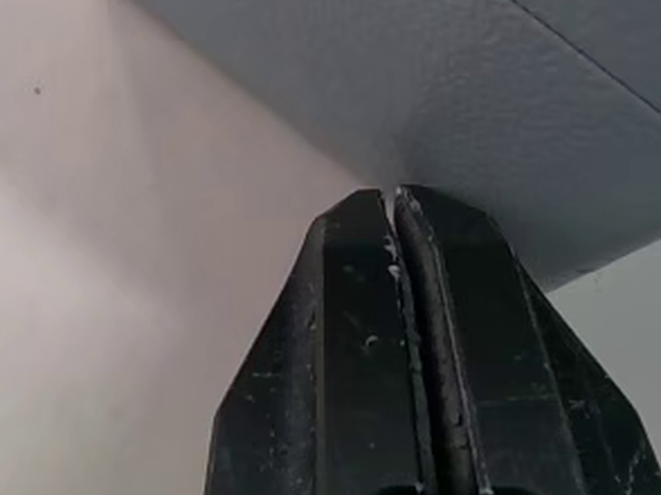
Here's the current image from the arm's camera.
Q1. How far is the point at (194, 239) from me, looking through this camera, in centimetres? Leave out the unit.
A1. 10.1

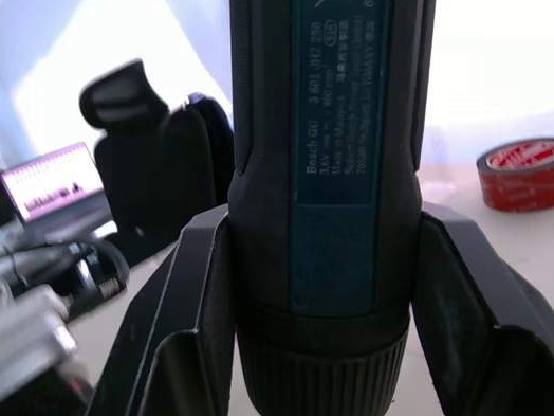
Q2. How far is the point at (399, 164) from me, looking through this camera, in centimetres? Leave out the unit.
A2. 6.9

